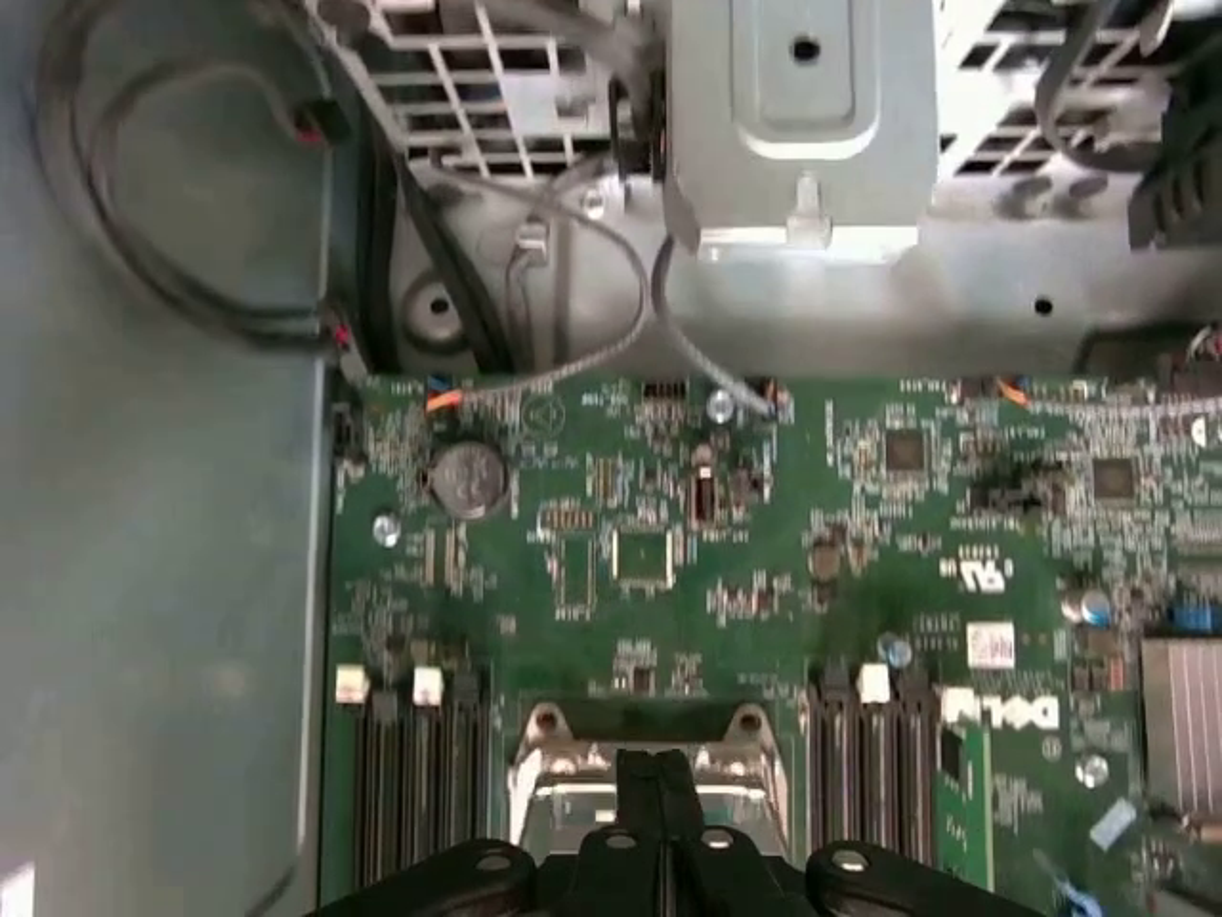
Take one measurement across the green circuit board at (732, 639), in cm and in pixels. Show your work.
True size ≈ 22.5 cm
Edges: (330, 633), (1139, 647)
Size in the image = √((1139 − 330)² + (647 − 633)²) = 809 px
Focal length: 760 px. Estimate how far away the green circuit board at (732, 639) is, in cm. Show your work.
Distance = focal length × true size / size in the image = 760 × 22.5 / 809 = 21.1 cm
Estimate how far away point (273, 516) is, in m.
0.189
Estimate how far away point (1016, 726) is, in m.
0.205
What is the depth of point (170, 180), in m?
0.142
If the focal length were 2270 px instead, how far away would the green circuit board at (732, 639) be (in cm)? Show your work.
Distance = focal length × true size / size in the image = 2270 × 22.5 / 809 = 63.1 cm
